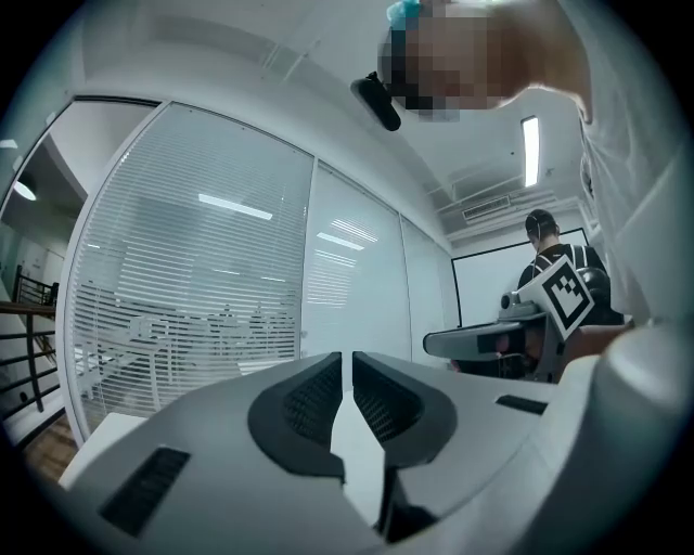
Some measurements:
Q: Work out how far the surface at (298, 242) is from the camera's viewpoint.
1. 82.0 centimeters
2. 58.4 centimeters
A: 1
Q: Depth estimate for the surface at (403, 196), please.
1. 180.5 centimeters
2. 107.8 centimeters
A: 1
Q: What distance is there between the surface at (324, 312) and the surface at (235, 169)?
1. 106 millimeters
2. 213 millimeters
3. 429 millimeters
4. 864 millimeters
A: 4
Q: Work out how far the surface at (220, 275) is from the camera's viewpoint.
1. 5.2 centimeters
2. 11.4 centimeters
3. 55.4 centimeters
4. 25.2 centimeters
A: 3
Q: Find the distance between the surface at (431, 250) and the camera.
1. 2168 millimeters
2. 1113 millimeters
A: 1
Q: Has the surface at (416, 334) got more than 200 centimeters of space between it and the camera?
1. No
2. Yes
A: 1
